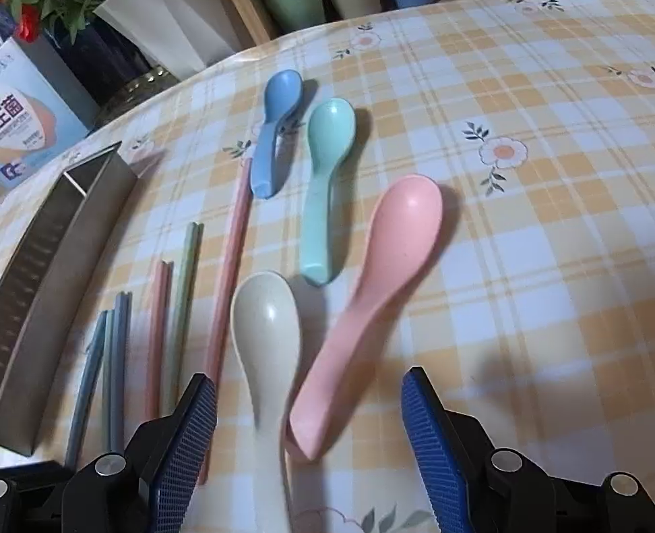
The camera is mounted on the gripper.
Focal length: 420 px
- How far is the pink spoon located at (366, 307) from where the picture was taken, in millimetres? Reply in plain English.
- The range from the camera to the pink spoon located at (366, 307) is 183 mm.
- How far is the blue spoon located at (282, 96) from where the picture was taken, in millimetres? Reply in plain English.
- The range from the camera to the blue spoon located at (282, 96) is 333 mm.
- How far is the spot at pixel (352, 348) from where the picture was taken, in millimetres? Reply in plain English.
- The range from the camera to the spot at pixel (352, 348) is 170 mm.
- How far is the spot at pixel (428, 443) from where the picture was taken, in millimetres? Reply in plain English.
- The range from the camera to the spot at pixel (428, 443) is 88 mm.
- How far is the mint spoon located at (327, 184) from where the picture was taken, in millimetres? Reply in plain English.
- The range from the camera to the mint spoon located at (327, 184) is 235 mm.
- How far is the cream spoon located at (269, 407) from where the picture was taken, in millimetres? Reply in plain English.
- The range from the camera to the cream spoon located at (269, 407) is 178 mm.
